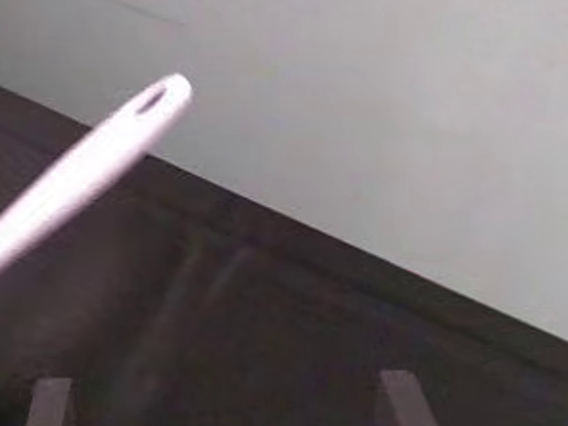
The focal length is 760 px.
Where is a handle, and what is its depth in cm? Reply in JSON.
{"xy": [104, 156], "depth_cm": 19.3}
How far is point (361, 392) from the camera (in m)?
0.34
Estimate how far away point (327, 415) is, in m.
0.33
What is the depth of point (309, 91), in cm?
73.7
